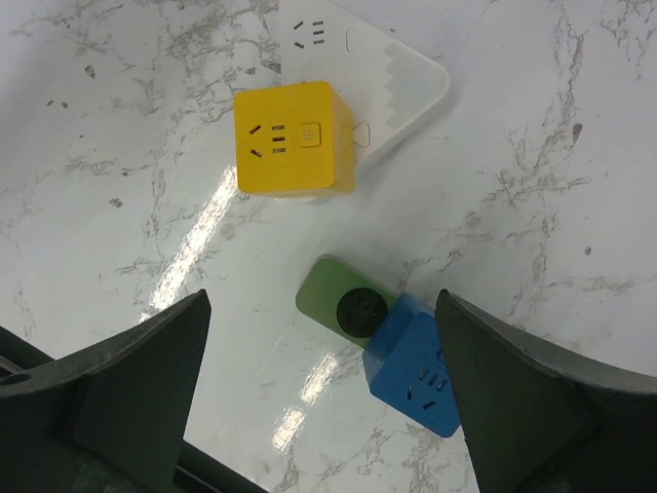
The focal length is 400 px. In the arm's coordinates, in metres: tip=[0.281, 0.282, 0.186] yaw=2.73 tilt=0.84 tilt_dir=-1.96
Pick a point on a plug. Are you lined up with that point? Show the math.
Plug: at (416, 370)
Going straight down, the gripper lands at: (326, 271)
Offset right in the image ≈ 0.053 m
Offset up in the image ≈ -0.053 m
Image right, in the arm's axes = (cos(yaw), sin(yaw)) = (cos(2.73), sin(2.73)) = (-0.916, 0.400)
Image up, in the arm's axes = (-sin(yaw), cos(yaw)) = (-0.400, -0.916)
Move = offset right × image right + offset up × image up = 0.053 × (-0.916, 0.400) + (-0.053) × (-0.400, -0.916) = (-0.027, 0.070) m
Target = tip + move = (0.281, 0.282) + (-0.027, 0.070) = (0.254, 0.352) m
Distance to move = √((-0.027)² + 0.070²) = 0.075 m
Lined up (within 0.02 m)? 0.075 ≥ 0.02, so no
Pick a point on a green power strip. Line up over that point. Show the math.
Green power strip: at (320, 291)
Going straight down, the gripper lands at: (326, 271)
Offset right in the image ≈ -0.005 m
Offset up in the image ≈ -0.014 m
Image right, in the arm's axes = (cos(yaw), sin(yaw)) = (cos(2.73), sin(2.73)) = (-0.916, 0.400)
Image up, in the arm's axes = (-sin(yaw), cos(yaw)) = (-0.400, -0.916)
Move = offset right × image right + offset up × image up = -0.005 × (-0.916, 0.400) + (-0.014) × (-0.400, -0.916) = (0.010, 0.011) m
Target = tip + move = (0.281, 0.282) + (0.010, 0.011) = (0.291, 0.293) m
Distance to move = √(0.010² + 0.011²) = 0.015 m
Lined up before the move (within 0.02 m)? 0.015 < 0.02, so yes
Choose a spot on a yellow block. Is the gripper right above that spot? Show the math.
Yellow block: at (295, 139)
Going straight down, the gripper lands at: (326, 271)
Offset right in the image ≈ -0.016 m
Offset up in the image ≈ 0.080 m
Image right, in the arm's axes = (cos(yaw), sin(yaw)) = (cos(2.73), sin(2.73)) = (-0.916, 0.400)
Image up, in the arm's axes = (-sin(yaw), cos(yaw)) = (-0.400, -0.916)
Move = offset right × image right + offset up × image up = -0.016 × (-0.916, 0.400) + 0.080 × (-0.400, -0.916) = (-0.017, -0.080) m
Target = tip + move = (0.281, 0.282) + (-0.017, -0.080) = (0.264, 0.202) m
Distance to move = √((-0.017)² + (-0.080)²) = 0.082 m
Lined up (within 0.02 m)? 0.082 ≥ 0.02, so no
